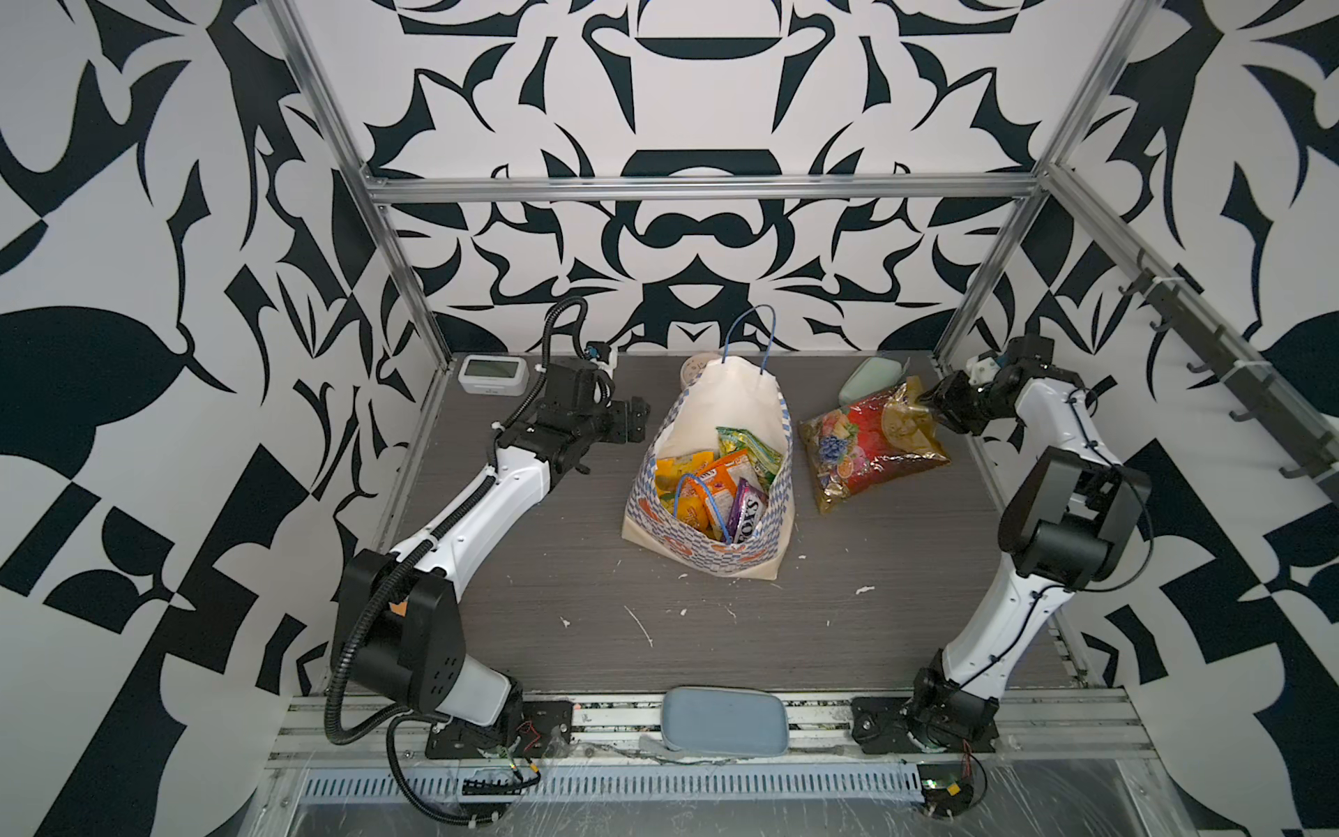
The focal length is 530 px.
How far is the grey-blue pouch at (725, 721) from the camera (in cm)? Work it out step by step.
Endpoints: (659, 721), (791, 721)
Real size ≈ 18.3 cm
Size in the image = 791 - 659 = 132 px
Distance = focal length × real size / size in the image = 530 × 18.3 / 132 = 73.5 cm
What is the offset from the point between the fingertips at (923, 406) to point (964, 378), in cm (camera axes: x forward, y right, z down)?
-9.4, 2.4, -4.6
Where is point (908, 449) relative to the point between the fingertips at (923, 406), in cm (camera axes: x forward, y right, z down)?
-5.8, -5.3, 7.5
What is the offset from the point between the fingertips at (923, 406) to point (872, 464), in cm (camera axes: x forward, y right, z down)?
-4.7, -11.0, 10.2
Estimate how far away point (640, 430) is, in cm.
78.0
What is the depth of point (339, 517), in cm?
90.3
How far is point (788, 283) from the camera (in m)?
1.137
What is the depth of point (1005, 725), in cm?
77.5
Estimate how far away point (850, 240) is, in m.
1.060
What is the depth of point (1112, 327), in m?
0.807
